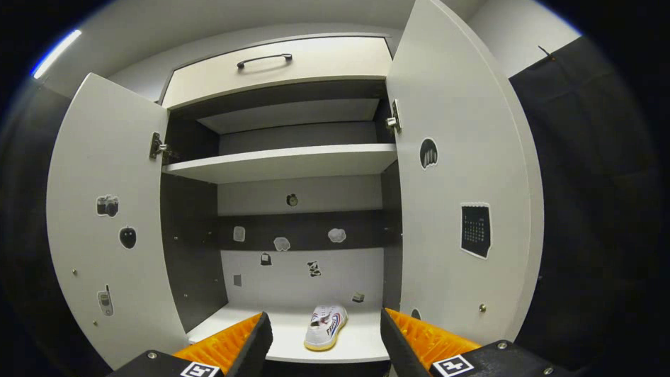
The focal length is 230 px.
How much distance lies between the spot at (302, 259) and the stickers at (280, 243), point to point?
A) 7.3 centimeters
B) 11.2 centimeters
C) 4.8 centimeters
A
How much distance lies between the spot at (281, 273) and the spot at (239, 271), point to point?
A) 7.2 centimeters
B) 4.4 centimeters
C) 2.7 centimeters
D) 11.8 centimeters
D
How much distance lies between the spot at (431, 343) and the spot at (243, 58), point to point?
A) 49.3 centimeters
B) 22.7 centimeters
A
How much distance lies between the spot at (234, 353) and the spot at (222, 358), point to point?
0.9 centimeters.
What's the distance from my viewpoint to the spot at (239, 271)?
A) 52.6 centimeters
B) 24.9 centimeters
A
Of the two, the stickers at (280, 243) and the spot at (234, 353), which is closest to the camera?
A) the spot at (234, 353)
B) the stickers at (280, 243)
A
